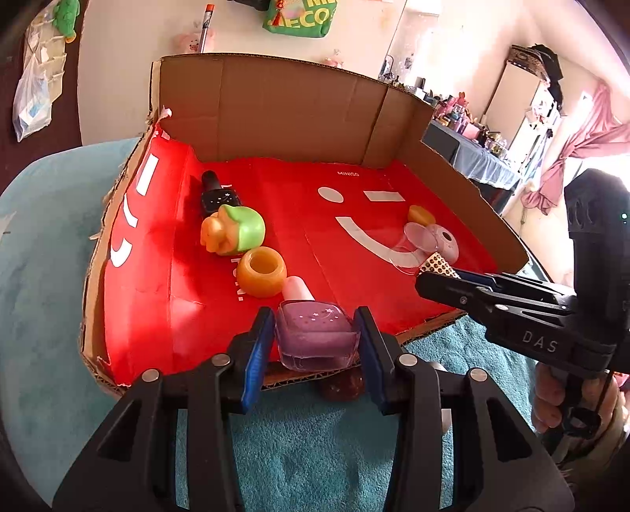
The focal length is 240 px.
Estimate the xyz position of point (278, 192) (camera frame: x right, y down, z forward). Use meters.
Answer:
(-0.036, -0.062, 0.249)

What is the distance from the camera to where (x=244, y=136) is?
0.262 meters

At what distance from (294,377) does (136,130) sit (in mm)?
1422

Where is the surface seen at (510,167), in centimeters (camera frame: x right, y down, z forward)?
(156.7, -66.7, 137.0)

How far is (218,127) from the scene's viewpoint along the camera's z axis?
0.785ft

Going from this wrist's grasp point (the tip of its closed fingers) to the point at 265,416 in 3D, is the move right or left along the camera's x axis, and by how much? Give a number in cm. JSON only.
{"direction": "left", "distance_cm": 2.6}

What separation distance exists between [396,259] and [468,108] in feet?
7.387

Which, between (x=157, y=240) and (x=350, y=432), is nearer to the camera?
(x=350, y=432)

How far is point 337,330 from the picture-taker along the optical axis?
0.331ft

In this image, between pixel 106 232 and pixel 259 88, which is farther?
pixel 259 88

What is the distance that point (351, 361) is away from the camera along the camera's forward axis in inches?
4.08

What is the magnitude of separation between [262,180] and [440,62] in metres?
1.874

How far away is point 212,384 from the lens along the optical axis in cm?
6.3

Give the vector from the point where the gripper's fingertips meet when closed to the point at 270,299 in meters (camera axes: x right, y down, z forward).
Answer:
(-0.029, -0.002, 0.032)

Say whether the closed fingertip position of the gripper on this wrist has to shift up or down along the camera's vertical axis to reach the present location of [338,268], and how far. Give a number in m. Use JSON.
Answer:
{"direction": "up", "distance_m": 0.021}

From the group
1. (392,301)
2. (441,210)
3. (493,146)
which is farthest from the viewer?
(493,146)

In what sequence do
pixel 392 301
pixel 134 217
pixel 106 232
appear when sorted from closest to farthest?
pixel 106 232, pixel 134 217, pixel 392 301

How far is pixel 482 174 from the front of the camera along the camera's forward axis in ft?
3.895

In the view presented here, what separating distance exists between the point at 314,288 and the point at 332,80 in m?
0.241

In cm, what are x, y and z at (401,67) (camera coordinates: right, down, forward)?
(58.4, -120.4, 117.9)

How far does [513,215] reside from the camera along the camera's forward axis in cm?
210.9

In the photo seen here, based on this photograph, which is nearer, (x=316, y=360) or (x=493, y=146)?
(x=316, y=360)

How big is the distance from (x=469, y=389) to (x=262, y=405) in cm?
10.8

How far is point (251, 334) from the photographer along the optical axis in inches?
3.68

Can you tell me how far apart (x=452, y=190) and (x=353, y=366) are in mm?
269

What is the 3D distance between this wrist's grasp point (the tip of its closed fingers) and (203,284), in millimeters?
79

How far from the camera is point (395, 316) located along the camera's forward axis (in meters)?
0.180
